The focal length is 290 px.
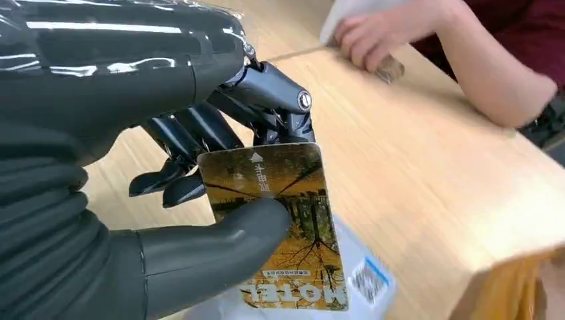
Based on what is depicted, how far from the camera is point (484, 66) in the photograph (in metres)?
0.341

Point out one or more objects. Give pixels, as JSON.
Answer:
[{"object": "card", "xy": [308, 233]}]

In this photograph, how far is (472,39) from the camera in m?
0.329

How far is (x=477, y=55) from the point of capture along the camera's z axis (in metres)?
0.336

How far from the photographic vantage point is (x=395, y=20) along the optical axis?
1.121ft
